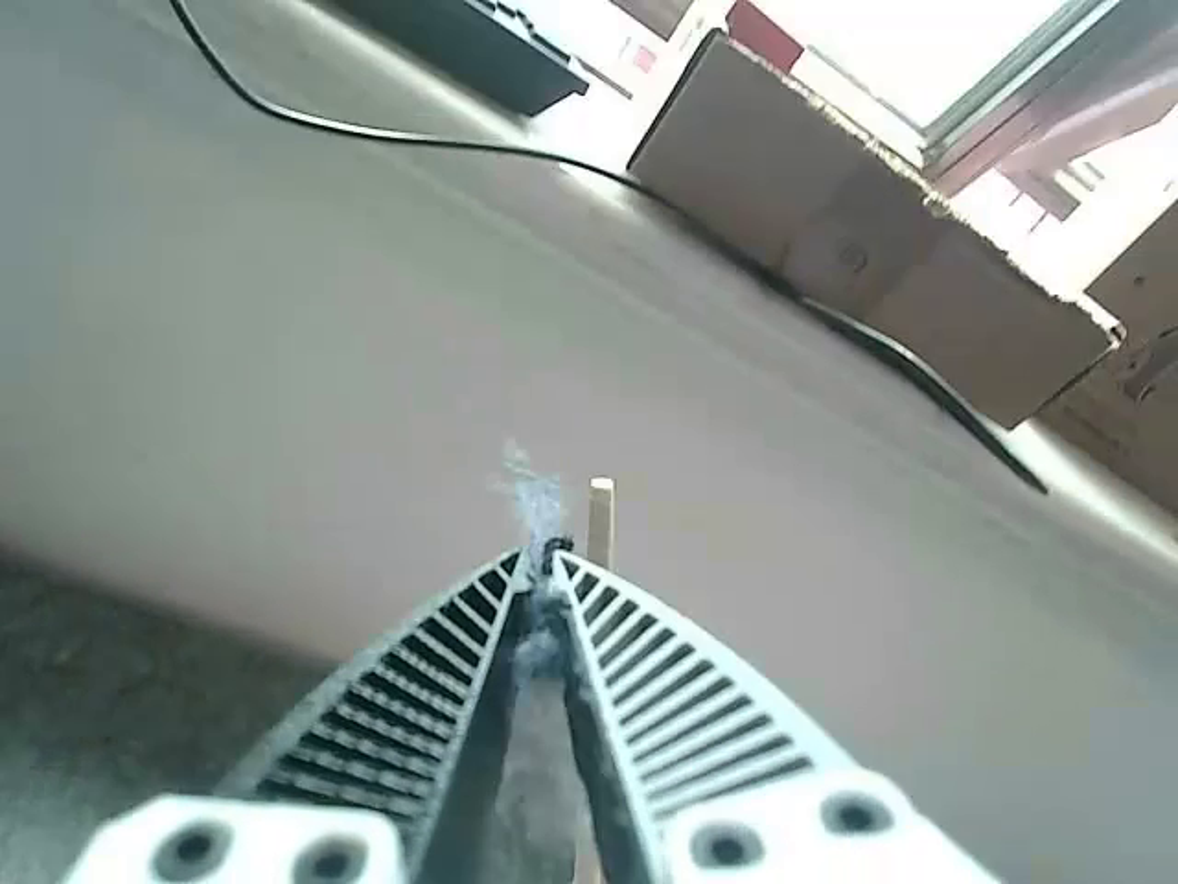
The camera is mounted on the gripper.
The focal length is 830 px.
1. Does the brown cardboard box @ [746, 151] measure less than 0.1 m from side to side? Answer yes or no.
yes
